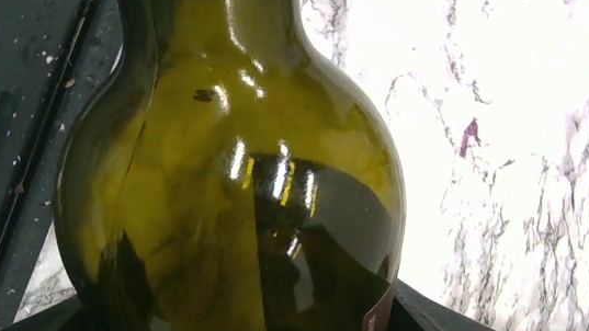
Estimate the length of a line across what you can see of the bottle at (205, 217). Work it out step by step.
Real size ≈ 6.8 cm
Edges: (55, 217), (404, 217)
Size in the image = 404 - 55 = 349 px
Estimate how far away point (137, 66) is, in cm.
6.6
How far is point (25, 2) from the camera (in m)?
0.205
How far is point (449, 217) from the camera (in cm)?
26.6
